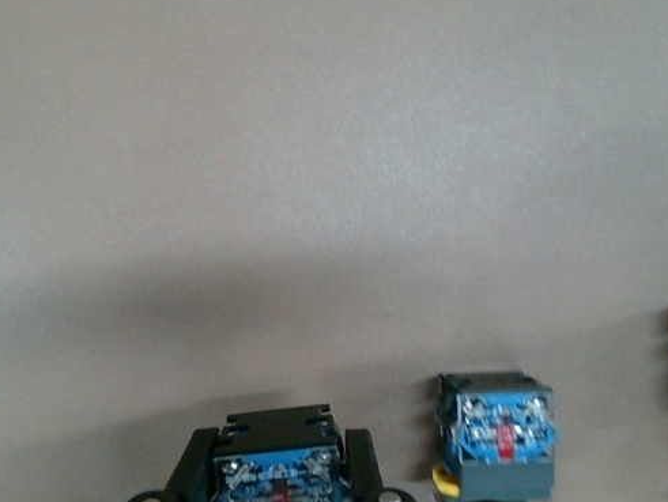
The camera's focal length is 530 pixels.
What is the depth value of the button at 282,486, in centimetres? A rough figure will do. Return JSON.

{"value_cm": 14}

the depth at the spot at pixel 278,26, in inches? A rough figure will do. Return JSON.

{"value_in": 8}

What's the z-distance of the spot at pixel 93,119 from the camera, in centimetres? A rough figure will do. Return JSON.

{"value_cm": 19}

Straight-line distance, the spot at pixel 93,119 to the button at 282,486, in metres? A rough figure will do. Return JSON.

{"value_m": 0.14}

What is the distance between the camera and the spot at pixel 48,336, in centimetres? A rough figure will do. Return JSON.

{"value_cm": 19}

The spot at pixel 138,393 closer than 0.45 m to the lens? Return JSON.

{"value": true}

